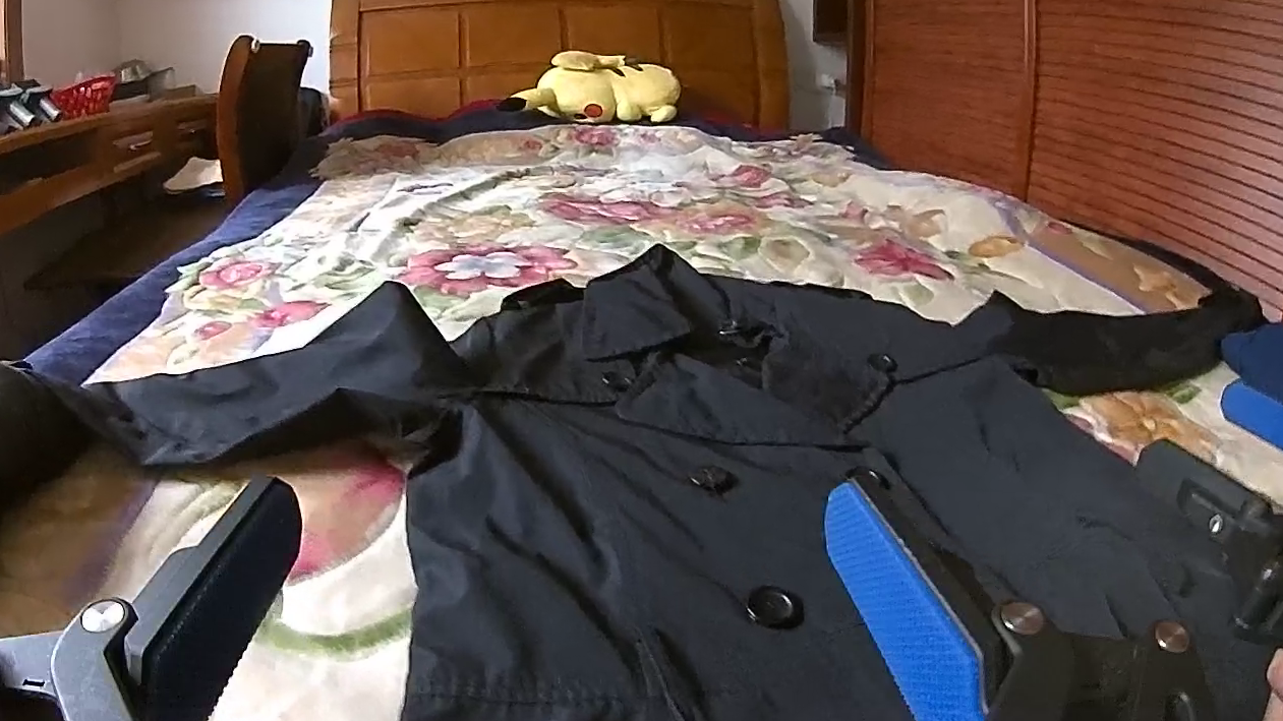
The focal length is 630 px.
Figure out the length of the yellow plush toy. about 0.4m
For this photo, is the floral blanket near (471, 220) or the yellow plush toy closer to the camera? the floral blanket
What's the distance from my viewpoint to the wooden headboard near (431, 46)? about 1.7m
